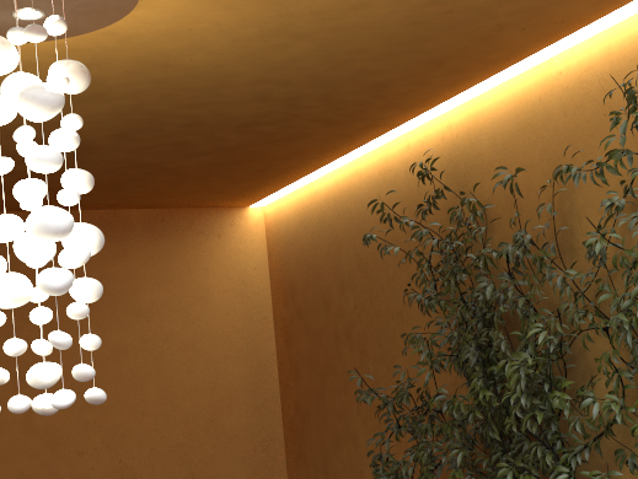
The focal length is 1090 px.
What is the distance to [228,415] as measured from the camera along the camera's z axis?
8868 millimetres

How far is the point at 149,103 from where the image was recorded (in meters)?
5.68

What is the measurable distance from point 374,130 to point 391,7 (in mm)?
2251

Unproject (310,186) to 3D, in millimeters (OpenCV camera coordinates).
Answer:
(-65, -401, 8334)

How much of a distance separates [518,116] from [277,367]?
399 cm

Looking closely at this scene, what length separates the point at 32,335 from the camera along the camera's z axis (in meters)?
8.35

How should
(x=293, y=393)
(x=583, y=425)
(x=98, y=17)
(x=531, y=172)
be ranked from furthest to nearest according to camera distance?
(x=293, y=393) > (x=531, y=172) > (x=583, y=425) > (x=98, y=17)

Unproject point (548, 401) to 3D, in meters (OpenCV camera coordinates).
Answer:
(1.07, 0.75, 5.04)

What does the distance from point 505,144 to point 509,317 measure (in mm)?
929

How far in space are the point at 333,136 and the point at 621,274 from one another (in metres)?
2.38

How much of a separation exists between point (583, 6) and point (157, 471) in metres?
5.33

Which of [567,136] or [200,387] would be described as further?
[200,387]

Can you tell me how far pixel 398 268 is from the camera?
705 cm

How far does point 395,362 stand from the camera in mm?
7131

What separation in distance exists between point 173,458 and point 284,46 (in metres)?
4.65

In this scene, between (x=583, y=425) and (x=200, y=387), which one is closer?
(x=583, y=425)

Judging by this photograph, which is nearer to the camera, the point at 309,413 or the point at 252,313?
the point at 309,413

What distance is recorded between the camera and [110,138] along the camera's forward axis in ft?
20.8

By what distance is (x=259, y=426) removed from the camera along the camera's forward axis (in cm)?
895

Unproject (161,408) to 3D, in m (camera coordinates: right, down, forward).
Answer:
(-1.26, 1.35, 8.66)

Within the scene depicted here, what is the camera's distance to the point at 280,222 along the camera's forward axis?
892cm

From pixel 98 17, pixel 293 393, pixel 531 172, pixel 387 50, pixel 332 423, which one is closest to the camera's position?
pixel 98 17

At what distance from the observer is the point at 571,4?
4.72 meters
